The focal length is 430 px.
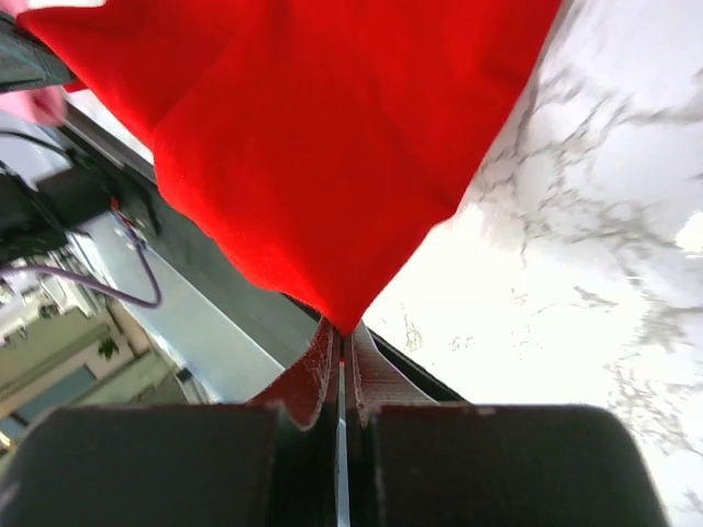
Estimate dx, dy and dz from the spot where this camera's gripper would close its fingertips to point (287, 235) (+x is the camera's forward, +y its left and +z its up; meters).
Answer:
(0.000, 0.020, 0.031)

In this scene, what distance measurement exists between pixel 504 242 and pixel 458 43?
0.073 m

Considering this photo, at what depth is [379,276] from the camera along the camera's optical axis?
5.80 inches

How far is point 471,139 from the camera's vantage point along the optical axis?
0.460 feet

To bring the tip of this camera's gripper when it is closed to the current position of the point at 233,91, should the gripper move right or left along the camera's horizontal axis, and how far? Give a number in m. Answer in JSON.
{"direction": "left", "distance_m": 0.043}

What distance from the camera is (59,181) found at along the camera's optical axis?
437 mm

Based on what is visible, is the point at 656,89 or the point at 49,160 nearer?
the point at 656,89

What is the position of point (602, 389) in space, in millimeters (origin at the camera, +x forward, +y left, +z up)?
(171, -102, -50)

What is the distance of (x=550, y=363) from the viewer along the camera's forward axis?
18.3cm

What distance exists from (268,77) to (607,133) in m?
0.117

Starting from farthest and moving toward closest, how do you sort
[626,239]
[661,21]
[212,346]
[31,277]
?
[31,277]
[212,346]
[626,239]
[661,21]

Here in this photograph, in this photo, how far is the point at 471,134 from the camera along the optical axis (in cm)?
13.9

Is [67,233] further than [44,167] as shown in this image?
No

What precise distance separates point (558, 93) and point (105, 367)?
6215mm

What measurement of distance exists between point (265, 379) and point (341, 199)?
15.17 inches

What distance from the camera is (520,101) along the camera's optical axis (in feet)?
0.431

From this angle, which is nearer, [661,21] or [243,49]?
[661,21]

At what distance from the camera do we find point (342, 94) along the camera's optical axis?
0.510 feet

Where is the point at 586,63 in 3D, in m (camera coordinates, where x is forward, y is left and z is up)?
(0.114, -0.063, 0.054)

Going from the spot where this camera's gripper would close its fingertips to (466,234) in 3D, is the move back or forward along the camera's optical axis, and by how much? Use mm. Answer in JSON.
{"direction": "forward", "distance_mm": 27}

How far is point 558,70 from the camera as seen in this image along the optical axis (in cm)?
11.9

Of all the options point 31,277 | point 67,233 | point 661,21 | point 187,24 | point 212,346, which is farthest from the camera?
point 31,277

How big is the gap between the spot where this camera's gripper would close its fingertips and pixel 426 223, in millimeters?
46

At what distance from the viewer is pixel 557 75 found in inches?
4.72

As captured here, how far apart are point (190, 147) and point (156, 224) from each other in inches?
12.44

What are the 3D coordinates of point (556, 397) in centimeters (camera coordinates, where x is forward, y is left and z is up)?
(19.2, -9.3, -6.0)
